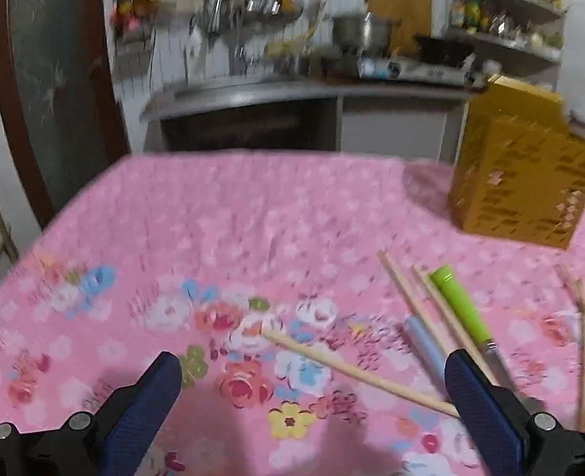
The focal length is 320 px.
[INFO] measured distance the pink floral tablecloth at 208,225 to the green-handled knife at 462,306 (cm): 24
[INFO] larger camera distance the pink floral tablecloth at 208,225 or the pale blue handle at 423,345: pink floral tablecloth
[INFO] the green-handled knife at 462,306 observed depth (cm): 21
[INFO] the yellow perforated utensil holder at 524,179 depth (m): 0.25
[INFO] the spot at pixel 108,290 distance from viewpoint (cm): 24
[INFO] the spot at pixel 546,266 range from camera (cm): 25
